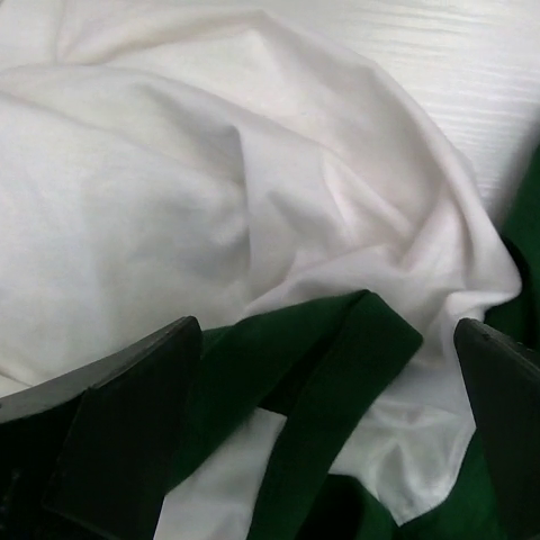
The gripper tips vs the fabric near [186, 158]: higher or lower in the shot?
lower
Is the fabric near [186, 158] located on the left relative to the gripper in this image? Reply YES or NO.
YES
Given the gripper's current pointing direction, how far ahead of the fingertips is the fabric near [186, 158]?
7.3 centimeters
